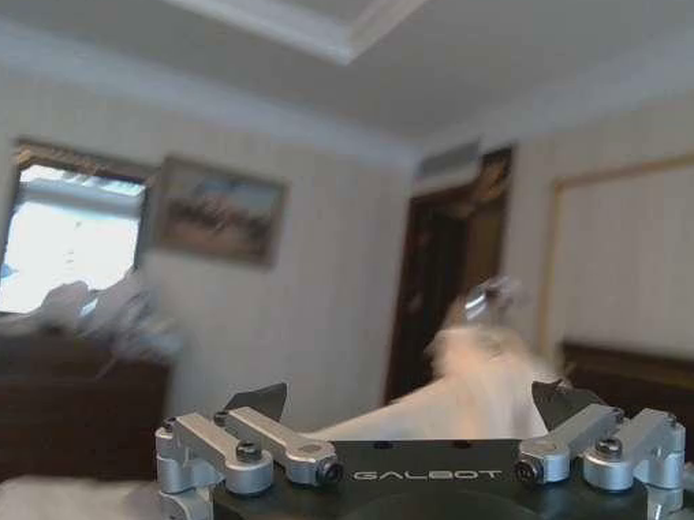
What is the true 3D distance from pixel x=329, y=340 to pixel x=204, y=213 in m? 1.21
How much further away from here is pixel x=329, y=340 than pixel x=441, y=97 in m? 0.64
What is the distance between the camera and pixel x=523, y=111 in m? 3.03
